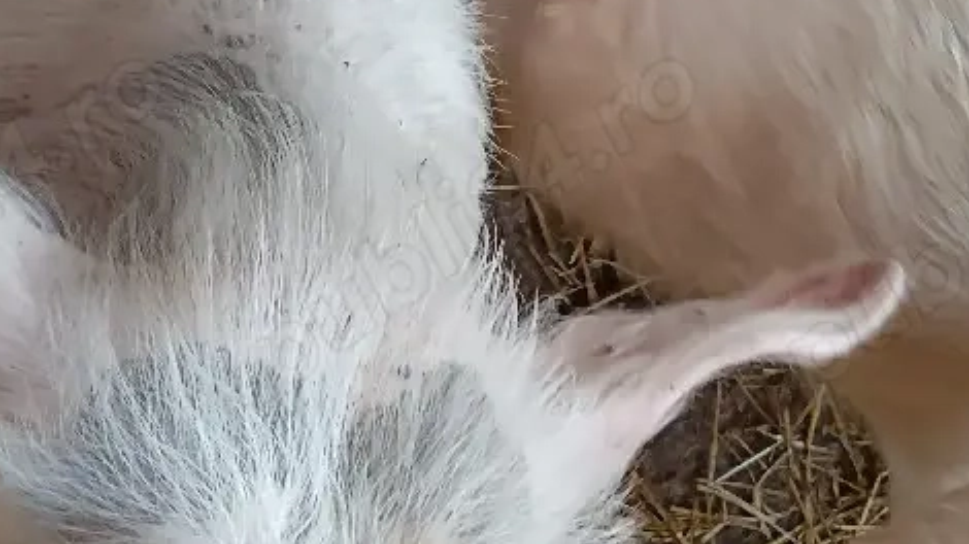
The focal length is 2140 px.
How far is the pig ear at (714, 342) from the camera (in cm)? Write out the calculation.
Opposite edges: (574, 421), (882, 263)
Physical size ≈ 10.4 cm
Size in pixels = √((882 - 574)² + (421 - 263)²) = 346 px
Distance from the camera = focal length · physical size / size in pixels = 2140 · 10.4 / 346 = 64.3 cm
